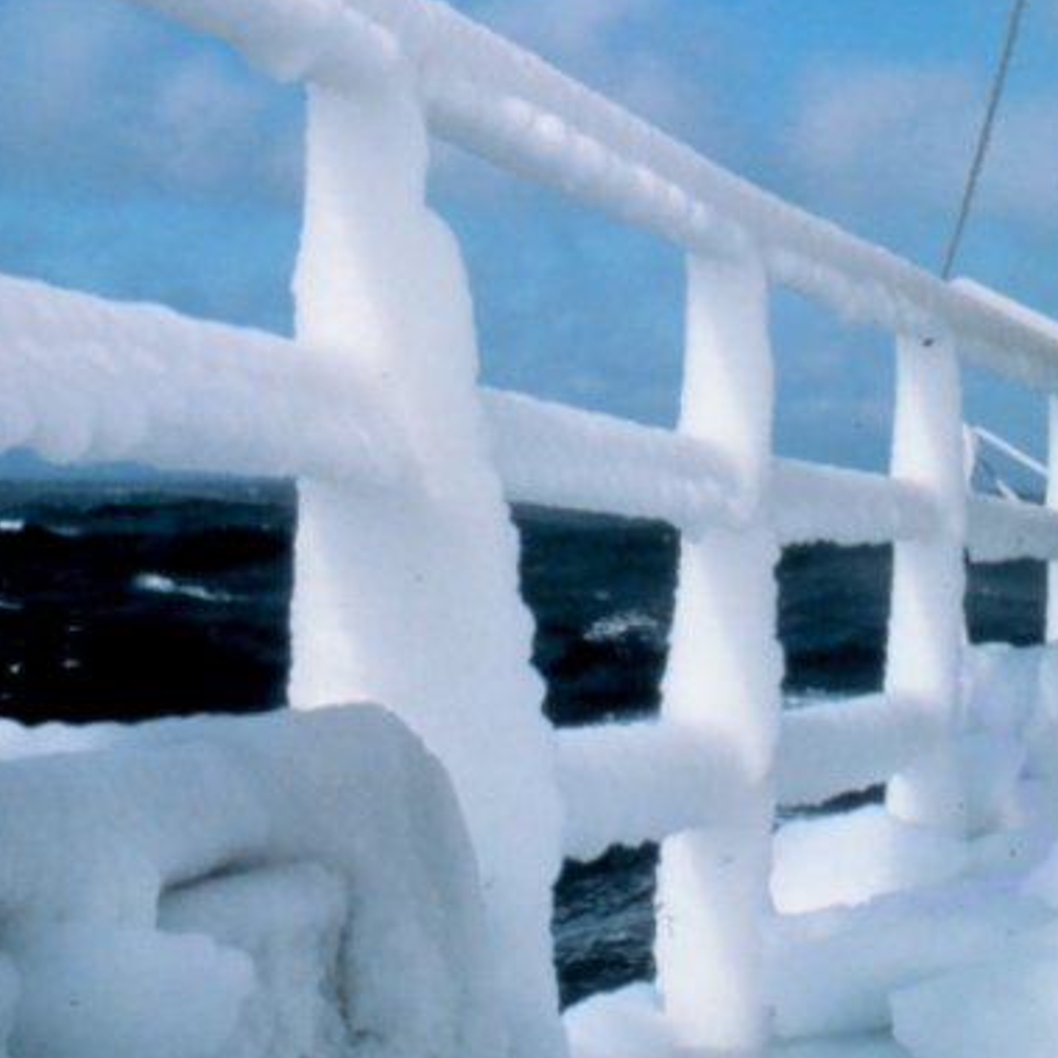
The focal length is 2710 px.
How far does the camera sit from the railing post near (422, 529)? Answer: 266.1 centimeters
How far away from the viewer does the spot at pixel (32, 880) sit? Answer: 192.3 centimeters
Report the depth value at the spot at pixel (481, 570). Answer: 267.4 centimeters
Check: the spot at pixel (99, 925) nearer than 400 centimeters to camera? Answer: yes
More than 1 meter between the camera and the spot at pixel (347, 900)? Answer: yes
